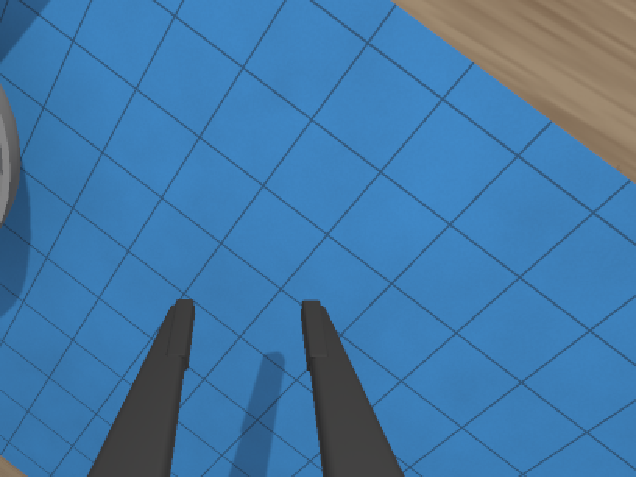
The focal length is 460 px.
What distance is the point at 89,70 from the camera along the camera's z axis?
0.15 metres

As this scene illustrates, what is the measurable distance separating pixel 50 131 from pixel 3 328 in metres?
0.10

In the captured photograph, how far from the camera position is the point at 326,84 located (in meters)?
0.15

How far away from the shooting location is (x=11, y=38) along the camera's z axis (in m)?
0.15

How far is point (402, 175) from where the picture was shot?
154 mm

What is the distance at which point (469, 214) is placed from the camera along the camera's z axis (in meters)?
0.15

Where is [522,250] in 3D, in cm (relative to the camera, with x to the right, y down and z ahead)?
(6.5, 0.3, 15.8)

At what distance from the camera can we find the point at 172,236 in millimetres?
171

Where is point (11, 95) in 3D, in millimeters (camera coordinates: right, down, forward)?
(-118, -55, 160)

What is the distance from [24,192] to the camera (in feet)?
0.57

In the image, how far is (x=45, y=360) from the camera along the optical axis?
0.20 m

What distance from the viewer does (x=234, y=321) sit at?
0.593 feet

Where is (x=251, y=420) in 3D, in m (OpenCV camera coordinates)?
(-0.029, 0.078, 0.196)
